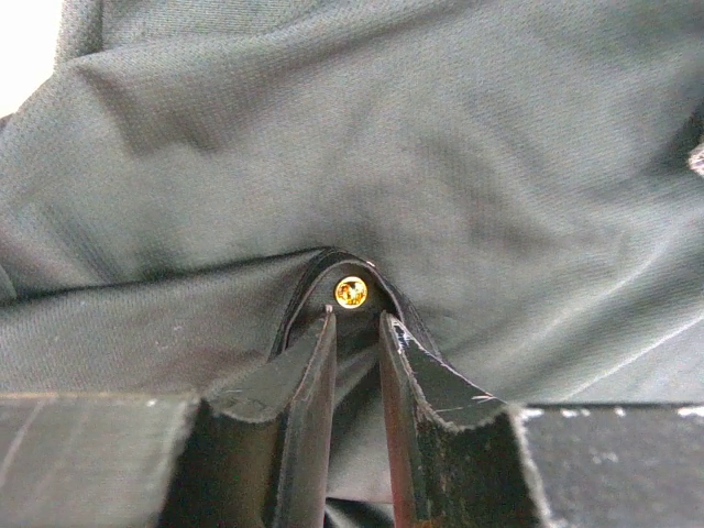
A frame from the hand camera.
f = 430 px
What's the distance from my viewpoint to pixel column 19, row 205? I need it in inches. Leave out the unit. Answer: 4.3
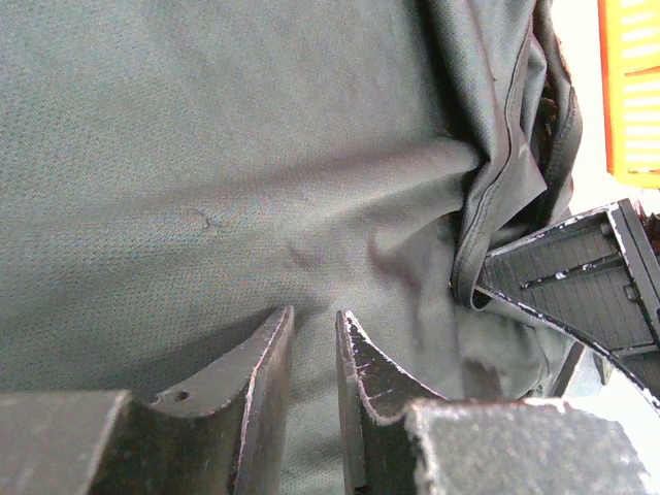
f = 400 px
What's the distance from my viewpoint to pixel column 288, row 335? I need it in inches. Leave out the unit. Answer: 5.5
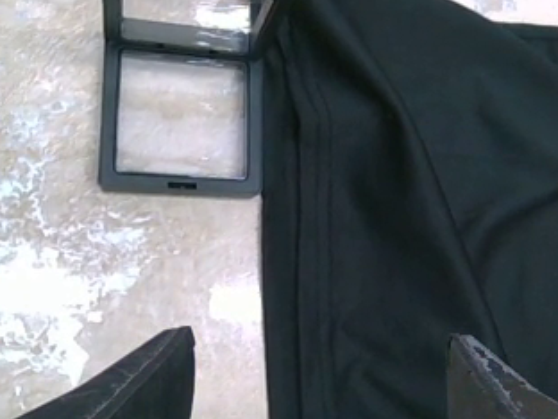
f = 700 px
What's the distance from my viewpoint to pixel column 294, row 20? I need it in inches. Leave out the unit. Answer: 13.2
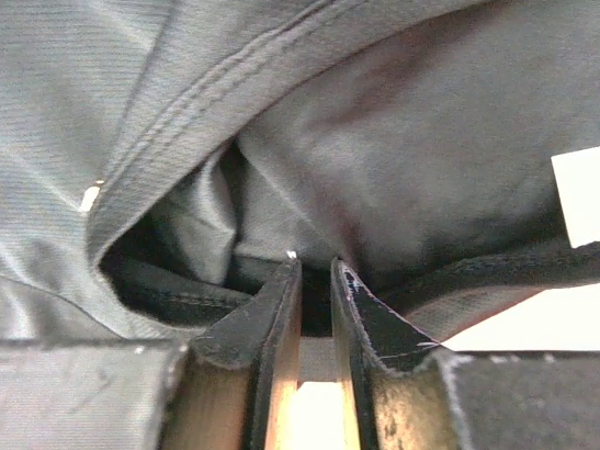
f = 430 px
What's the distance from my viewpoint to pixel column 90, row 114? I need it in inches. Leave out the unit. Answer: 5.2
